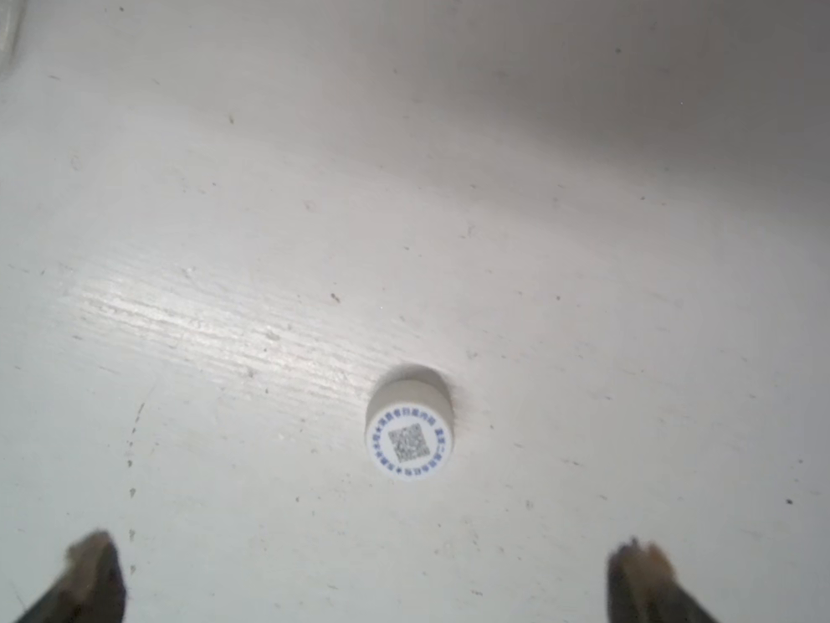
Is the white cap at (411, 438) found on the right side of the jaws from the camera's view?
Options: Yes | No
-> Yes
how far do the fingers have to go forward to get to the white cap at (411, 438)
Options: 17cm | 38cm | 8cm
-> 8cm
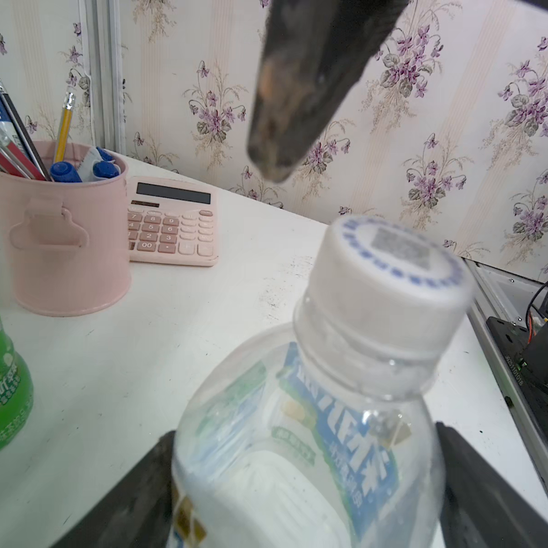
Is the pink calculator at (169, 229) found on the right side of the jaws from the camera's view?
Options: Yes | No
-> No
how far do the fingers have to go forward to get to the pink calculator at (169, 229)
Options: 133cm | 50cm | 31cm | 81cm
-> 31cm
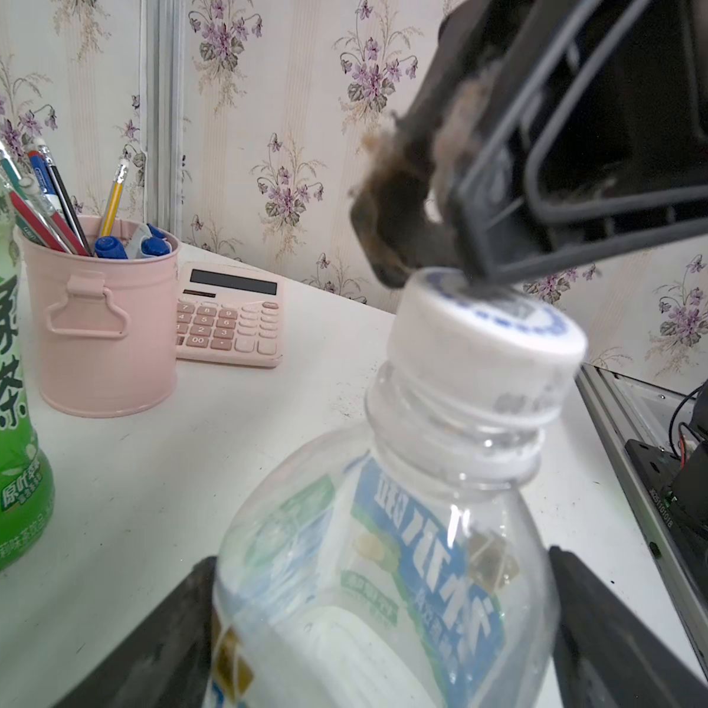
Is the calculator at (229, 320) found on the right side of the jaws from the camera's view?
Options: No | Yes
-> No
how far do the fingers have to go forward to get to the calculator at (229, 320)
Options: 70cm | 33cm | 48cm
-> 33cm
